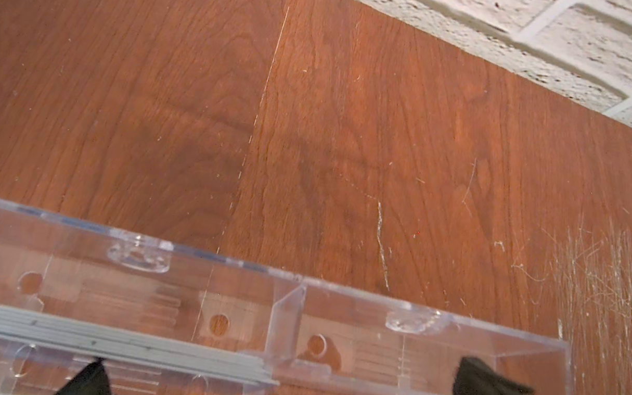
**Which object has the greater depth, the point at [451, 88] or the point at [292, 81]? Answer in JSON.**
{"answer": "point at [451, 88]"}

**Report the depth value at the point at [240, 292]. I need it in cm. Answer in JSON.**
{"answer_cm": 19.2}

**Is it the point at [46, 201] or the point at [383, 13] that's closer to the camera? Answer in JSON.**
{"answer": "point at [46, 201]"}

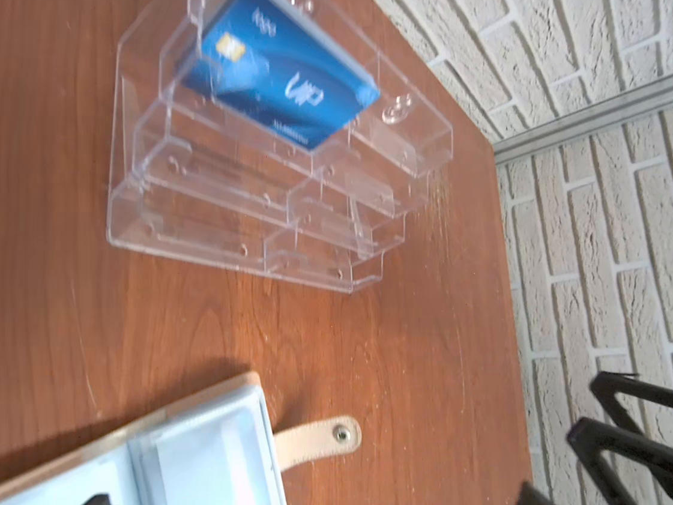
**Which object has the greater depth, the point at [6, 22] or the point at [241, 212]? Answer in JSON.**
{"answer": "point at [241, 212]"}

**Report the depth value at the slick sleeve at [212, 503]. I need it in cm. Answer in JSON.**
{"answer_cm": 18.5}

**Is it the point at [25, 501] or the point at [594, 305] that's closer to the camera? Answer in JSON.**
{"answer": "point at [25, 501]"}

